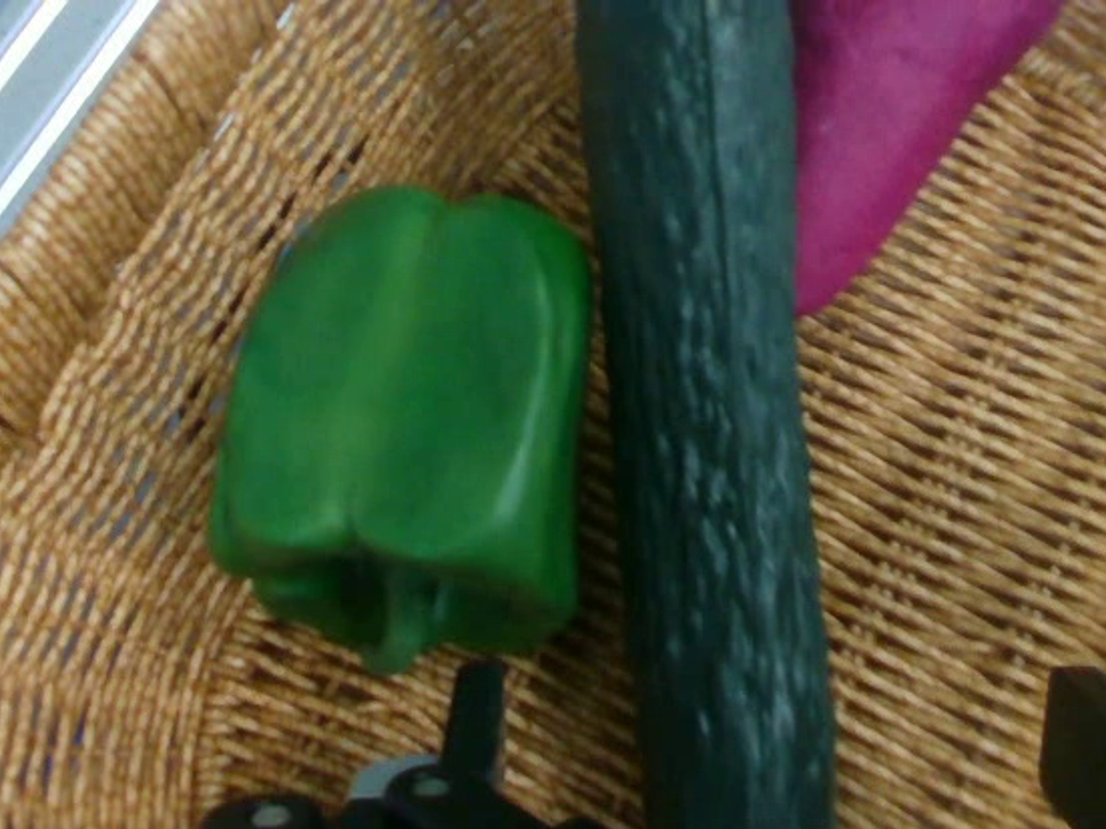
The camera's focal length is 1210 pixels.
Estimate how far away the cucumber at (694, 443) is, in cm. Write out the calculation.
Actual span ≈ 3.2 cm
Endpoints: (616, 448), (804, 437)
Span in pixels = √((804 − 616)² + (448 − 437)²) = 188 px
Distance = focal length × actual span / span in pixels = 1210 × 3.2 / 188 = 20.6 cm
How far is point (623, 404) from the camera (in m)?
0.205
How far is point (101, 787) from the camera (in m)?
0.239
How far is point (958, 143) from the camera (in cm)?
26.9
